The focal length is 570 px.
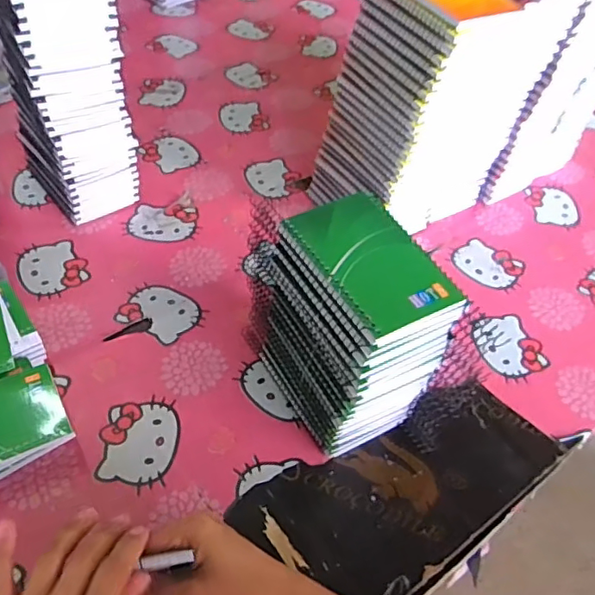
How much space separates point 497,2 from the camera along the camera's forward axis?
0.556 metres

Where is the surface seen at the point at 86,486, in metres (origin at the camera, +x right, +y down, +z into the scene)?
(-0.185, 0.166, 0.477)

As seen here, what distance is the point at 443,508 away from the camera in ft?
1.695

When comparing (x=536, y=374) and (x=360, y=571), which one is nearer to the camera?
(x=360, y=571)

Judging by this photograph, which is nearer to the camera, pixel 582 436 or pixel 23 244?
pixel 582 436

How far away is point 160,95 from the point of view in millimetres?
904

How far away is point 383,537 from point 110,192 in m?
0.498

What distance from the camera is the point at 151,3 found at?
1.114m

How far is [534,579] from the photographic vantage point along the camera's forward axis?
146.6cm

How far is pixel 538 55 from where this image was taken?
64.4cm

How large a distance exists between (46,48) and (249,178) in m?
0.319

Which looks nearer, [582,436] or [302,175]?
[582,436]

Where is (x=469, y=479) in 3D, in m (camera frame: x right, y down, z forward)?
(0.159, 0.172, 0.538)

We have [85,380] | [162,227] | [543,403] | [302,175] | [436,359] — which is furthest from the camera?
[302,175]

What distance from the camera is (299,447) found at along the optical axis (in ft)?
1.735

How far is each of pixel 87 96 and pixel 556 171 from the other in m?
0.672

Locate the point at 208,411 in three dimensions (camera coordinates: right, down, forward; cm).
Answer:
(-8.9, 11.3, 54.5)

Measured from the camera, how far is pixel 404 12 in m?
0.549

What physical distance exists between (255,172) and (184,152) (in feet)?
0.360

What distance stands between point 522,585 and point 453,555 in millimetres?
1176

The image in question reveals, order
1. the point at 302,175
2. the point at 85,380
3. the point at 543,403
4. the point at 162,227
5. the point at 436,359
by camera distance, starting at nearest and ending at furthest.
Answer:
the point at 436,359, the point at 85,380, the point at 543,403, the point at 162,227, the point at 302,175

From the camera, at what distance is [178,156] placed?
2.653ft

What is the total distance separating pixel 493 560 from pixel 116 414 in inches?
50.60
